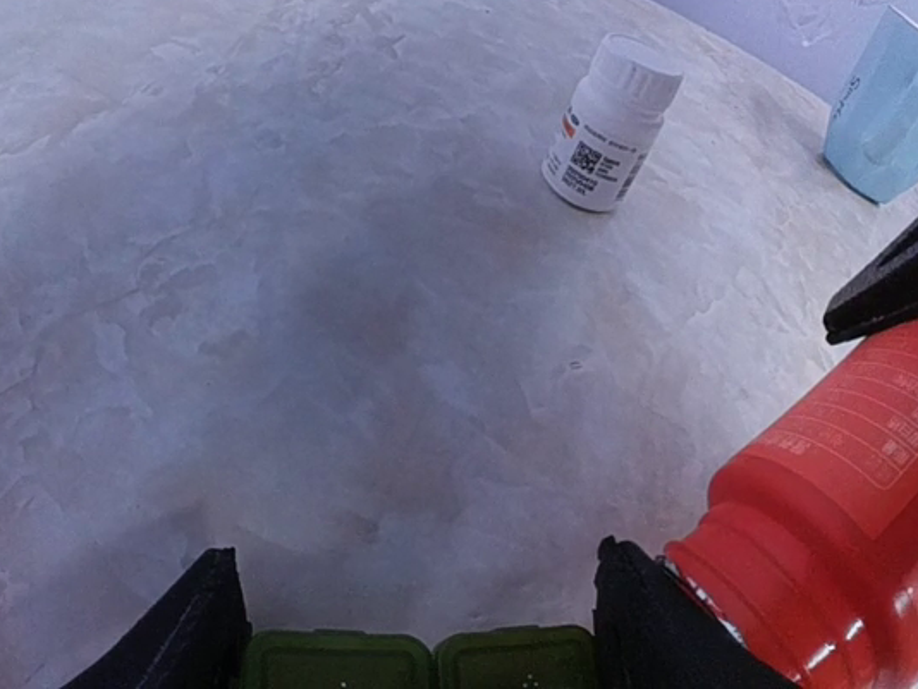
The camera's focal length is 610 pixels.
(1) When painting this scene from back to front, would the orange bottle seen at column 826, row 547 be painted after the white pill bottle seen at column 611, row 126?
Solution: Yes.
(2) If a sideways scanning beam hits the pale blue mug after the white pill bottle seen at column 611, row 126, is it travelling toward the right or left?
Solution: Right.
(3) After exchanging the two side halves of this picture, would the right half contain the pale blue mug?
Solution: No.
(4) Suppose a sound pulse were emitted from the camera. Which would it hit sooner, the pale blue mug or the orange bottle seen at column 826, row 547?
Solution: The orange bottle.
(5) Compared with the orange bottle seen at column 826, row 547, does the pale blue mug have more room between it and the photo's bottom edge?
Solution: Yes.
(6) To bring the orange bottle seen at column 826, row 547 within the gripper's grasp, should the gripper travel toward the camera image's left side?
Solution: No.
